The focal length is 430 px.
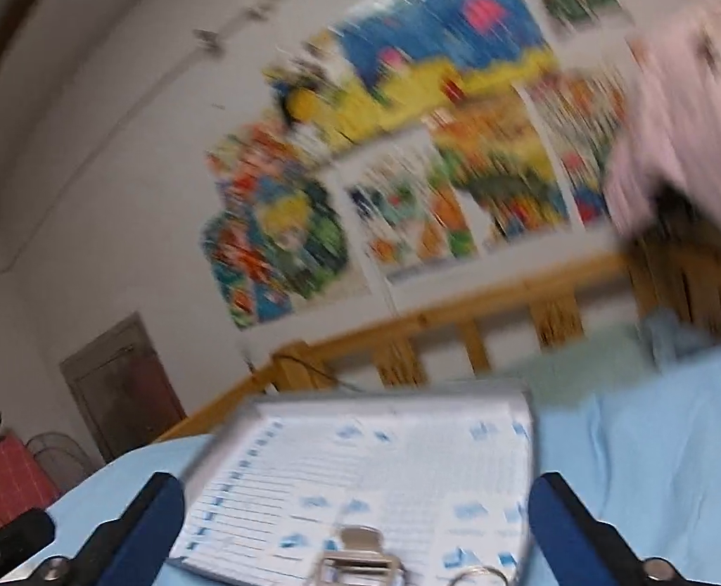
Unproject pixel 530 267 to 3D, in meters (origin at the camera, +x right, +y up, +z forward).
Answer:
(0.424, 0.073, 1.027)

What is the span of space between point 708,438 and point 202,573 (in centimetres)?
42.7

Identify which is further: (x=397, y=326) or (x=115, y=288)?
(x=115, y=288)

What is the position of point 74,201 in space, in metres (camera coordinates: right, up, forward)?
(-1.281, 0.464, 1.626)

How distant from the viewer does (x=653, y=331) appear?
811 mm

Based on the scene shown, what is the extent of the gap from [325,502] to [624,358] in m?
0.704

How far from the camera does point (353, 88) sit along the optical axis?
1.090 metres

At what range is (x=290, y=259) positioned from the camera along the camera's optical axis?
127.5cm

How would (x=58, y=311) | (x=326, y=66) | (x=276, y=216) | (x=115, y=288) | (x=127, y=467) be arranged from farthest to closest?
(x=58, y=311), (x=115, y=288), (x=276, y=216), (x=326, y=66), (x=127, y=467)

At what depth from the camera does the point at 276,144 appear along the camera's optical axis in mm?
1210

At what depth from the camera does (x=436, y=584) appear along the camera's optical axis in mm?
249

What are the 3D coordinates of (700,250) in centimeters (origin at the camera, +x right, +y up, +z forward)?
(60.1, 10.1, 59.2)

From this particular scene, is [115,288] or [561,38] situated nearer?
[561,38]

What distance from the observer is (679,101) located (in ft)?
1.149

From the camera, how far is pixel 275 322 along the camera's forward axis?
1.348 m

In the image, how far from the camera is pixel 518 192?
1.000 metres

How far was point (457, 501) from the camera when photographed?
0.318m

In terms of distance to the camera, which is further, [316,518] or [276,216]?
[276,216]

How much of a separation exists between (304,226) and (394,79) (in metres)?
0.489

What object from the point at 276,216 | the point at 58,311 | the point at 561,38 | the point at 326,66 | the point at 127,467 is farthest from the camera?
the point at 58,311

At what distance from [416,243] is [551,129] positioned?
18.25 inches

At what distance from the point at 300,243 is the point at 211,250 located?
1.123ft

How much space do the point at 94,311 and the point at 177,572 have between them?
1.756 metres
